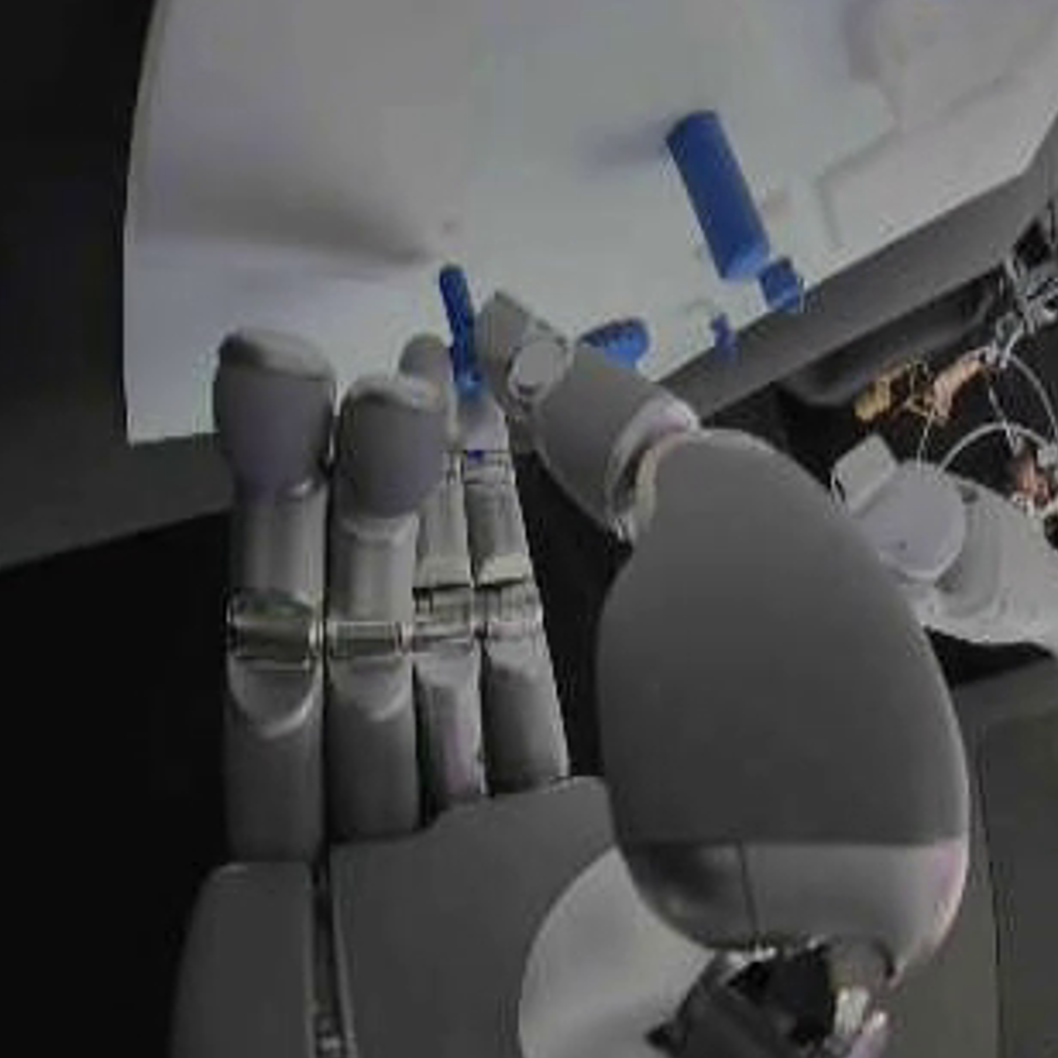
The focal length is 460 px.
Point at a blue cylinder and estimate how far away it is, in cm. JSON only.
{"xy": [699, 149], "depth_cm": 11.0}
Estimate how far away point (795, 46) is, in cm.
10.0
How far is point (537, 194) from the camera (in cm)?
13.5
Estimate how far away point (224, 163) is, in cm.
7.2
